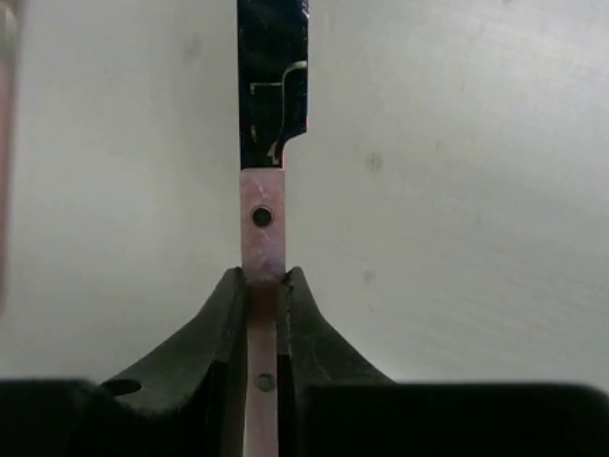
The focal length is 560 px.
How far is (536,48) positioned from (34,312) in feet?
0.830

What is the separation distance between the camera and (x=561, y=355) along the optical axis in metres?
0.234

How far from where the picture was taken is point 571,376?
0.234 metres

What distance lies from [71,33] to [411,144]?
0.162 m

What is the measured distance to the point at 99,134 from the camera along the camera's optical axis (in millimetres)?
251

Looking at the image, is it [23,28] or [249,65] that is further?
[23,28]

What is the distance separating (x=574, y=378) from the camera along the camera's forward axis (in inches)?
9.23

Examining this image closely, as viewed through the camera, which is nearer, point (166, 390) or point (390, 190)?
point (166, 390)

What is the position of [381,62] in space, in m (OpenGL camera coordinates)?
(0.032, 0.070, -0.232)

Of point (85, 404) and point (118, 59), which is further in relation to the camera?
point (118, 59)

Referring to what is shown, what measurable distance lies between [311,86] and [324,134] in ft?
0.069

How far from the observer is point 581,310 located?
0.231 m

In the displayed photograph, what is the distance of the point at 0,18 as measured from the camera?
0.824 feet

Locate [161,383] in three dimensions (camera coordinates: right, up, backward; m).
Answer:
(-0.020, -0.021, -0.076)

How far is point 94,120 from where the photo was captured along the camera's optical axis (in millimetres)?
250

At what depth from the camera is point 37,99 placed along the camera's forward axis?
25.3 cm

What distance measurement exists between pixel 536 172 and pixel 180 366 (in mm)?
189
